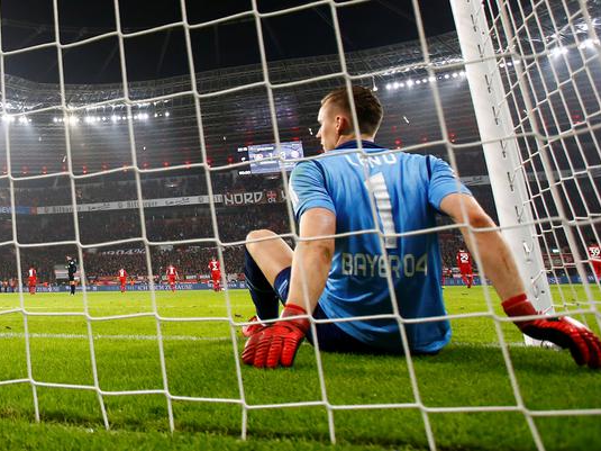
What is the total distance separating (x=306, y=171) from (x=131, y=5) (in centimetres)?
1899

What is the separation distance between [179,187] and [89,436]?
88.5 ft

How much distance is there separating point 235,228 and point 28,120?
11.1 metres

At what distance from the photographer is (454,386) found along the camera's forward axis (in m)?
1.56

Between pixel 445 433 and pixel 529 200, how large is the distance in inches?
57.6

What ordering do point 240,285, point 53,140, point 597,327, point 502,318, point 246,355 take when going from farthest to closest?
point 53,140 → point 240,285 → point 597,327 → point 246,355 → point 502,318

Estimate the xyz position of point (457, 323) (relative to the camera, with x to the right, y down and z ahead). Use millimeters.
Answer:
(1301, 808, 3705)

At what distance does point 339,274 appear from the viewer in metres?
2.06

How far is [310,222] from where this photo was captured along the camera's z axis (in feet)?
6.01

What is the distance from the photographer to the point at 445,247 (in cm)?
1915

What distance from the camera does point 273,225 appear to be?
23.9 meters

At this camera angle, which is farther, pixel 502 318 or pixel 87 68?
pixel 87 68

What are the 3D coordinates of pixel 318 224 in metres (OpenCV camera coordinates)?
(0.07, 0.00, 1.83)

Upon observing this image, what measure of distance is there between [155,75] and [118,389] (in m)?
22.3

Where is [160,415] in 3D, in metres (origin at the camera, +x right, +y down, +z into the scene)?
(-0.46, 0.62, 1.46)

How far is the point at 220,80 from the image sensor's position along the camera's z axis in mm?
21931

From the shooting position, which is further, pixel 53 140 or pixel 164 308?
pixel 53 140

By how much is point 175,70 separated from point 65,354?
824 inches

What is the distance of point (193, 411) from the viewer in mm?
1450

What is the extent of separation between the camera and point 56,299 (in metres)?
13.0

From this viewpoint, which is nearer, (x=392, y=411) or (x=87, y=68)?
(x=392, y=411)

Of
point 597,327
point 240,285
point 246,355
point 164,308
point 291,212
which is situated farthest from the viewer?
point 240,285

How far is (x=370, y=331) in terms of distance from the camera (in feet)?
6.90
